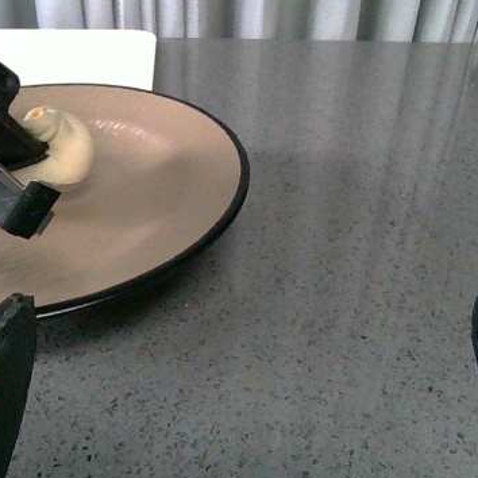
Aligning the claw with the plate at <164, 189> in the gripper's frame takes 0.028 meters to the left and 0.081 meters down.
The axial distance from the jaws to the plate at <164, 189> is 0.185 meters.
